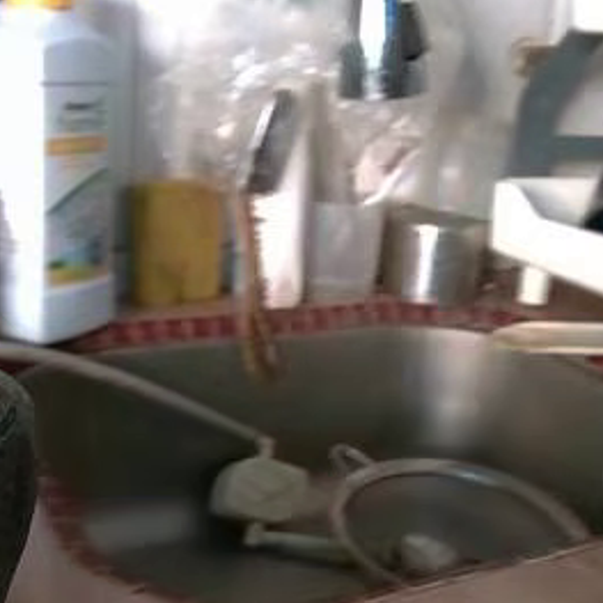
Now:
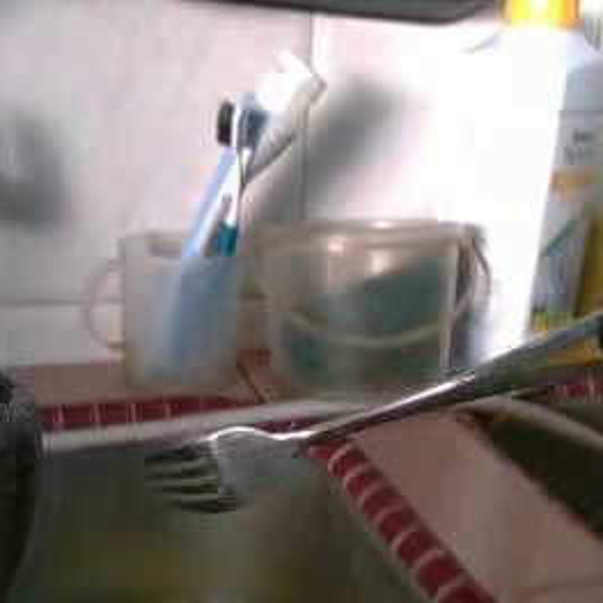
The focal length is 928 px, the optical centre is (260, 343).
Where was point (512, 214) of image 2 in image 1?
[19, 178]
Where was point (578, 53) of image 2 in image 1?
[64, 31]
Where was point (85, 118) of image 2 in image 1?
out of view
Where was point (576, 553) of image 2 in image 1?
out of view
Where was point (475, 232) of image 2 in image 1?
out of view
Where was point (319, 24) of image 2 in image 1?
out of view
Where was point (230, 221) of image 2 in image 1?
out of view
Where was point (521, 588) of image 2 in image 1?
out of view
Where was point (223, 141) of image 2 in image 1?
out of view
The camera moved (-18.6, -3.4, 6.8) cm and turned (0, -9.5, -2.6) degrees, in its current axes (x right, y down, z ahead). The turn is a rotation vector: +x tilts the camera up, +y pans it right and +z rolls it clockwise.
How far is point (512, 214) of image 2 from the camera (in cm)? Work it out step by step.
Same point in image 1: (19, 178)
Lens distortion: small
Corrected for the turn = (19, 178) rotated by (0, 9.5, 2.6) degrees = (185, 176)
Shift in x = 185 - 512 = -327 px
Pixels from centre = 185 - 260 = -75 px
Depth = (focal length × move right - pixels from centre × move ahead) / shift = (928 × (-18.6) - (-75) × 6.8) / (-327) = (-17260.8 - (-510)) / (-327) = -16750.8 / (-327) = 51.2 cm
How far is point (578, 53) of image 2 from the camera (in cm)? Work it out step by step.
Same point in image 1: (64, 31)
Lens distortion: small
Corrected for the turn = (64, 31) rotated by (0, 9.5, 2.6) degrees = (235, 32)
Shift in x = 235 - 578 = -343 px
Pixels from centre = 235 - 260 = -25 px
Depth = (focal length × move right - pixels from centre × move ahead) / shift = (928 × (-18.6) - (-25) × 6.8) / (-343) = (-17260.8 - (-170)) / (-343) = -17090.8 / (-343) = 49.8 cm
